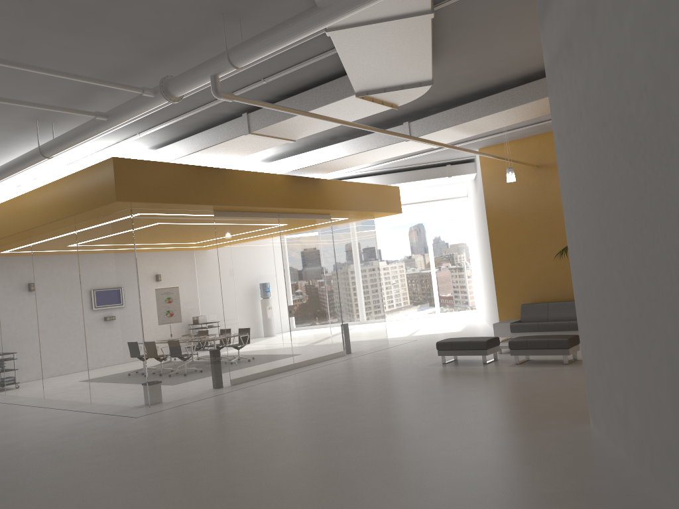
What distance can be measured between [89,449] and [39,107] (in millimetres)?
4106

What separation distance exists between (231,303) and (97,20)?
6.29 m

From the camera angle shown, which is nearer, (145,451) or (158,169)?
(145,451)

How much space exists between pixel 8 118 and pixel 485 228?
1060 cm

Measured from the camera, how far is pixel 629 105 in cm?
380

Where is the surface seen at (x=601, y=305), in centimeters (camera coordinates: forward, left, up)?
(500, -223, -44)

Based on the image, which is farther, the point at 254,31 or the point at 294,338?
the point at 294,338

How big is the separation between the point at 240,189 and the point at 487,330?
26.4ft

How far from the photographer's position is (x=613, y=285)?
459cm

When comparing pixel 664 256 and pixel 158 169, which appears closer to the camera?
pixel 664 256

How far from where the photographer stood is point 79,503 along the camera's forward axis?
205 inches

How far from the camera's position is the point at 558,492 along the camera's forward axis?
4.28 meters

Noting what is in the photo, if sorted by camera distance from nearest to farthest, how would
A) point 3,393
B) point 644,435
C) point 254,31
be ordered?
point 644,435 → point 254,31 → point 3,393

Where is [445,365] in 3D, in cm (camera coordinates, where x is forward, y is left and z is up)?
(1055, -190, -199)

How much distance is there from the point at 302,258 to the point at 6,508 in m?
8.14

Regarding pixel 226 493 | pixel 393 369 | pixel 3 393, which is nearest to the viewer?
pixel 226 493

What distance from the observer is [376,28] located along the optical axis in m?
5.72

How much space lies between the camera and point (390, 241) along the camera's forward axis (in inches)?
883

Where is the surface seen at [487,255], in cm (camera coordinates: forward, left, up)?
(1505, -378, -3)

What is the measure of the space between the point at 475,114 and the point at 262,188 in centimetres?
429

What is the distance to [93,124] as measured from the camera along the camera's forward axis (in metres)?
7.56

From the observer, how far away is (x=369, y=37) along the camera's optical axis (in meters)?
5.92

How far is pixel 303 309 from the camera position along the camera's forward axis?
12.6m
